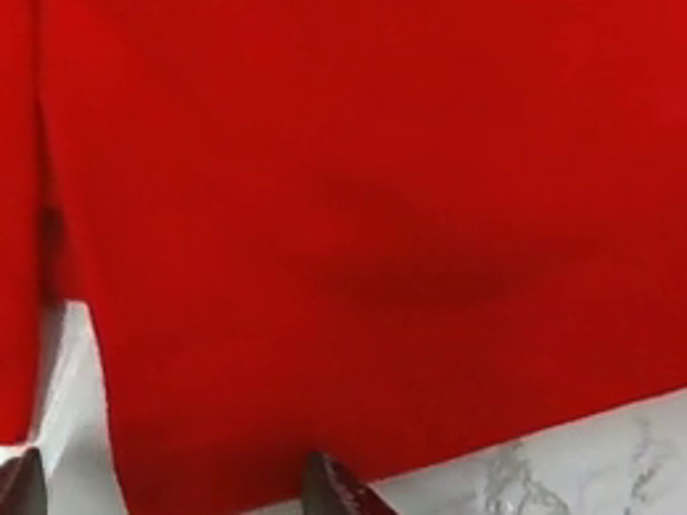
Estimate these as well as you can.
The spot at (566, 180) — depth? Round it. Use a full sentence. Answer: The spot at (566, 180) lies at roughly 6 in from the camera.
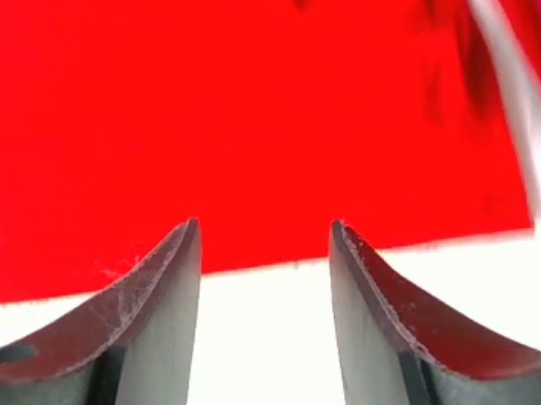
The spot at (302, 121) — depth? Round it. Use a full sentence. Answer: The spot at (302, 121) lies at roughly 10 in from the camera.
